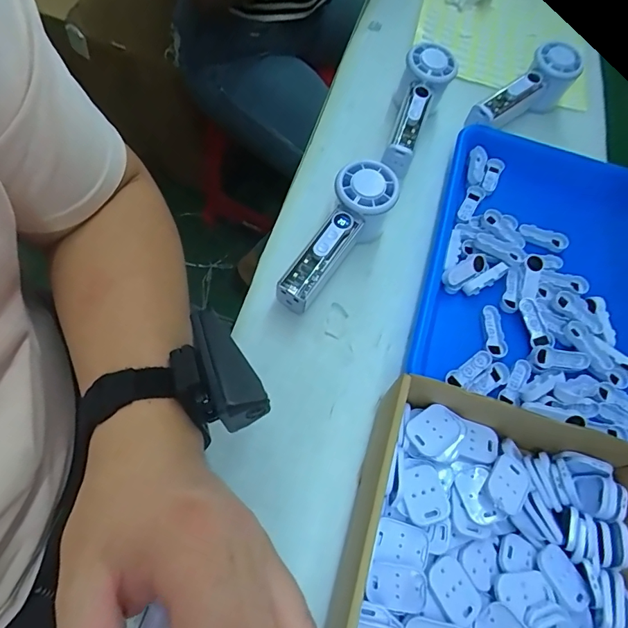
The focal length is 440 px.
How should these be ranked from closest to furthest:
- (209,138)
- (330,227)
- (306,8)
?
(330,227)
(306,8)
(209,138)

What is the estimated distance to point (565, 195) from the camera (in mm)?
495

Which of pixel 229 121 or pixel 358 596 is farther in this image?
pixel 229 121

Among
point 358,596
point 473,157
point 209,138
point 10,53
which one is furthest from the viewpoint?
point 209,138

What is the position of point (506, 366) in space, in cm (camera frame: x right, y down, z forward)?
(16.8, 4.6, 38.8)

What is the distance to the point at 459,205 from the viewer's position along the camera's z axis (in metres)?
0.47

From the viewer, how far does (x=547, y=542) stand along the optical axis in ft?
1.05

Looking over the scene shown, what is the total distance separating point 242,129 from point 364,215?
61.3 centimetres

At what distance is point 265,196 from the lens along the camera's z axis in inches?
47.78

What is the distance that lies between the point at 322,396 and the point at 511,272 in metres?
0.22

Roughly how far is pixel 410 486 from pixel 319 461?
0.07 metres

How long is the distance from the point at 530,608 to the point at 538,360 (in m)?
0.19

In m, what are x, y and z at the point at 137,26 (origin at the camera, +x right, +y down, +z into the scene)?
(-0.464, -0.756, 1.167)

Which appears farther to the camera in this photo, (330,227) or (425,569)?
(330,227)

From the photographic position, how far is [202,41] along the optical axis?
819 millimetres

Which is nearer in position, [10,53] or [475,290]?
[10,53]

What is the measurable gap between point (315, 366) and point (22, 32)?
0.28 meters

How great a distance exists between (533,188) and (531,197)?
1.2cm

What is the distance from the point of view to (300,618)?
0.18 m

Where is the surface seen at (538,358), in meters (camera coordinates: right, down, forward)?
(0.197, 0.039, 0.389)

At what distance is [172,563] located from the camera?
0.16 metres

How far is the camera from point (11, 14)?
0.21 m

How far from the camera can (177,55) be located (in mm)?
851
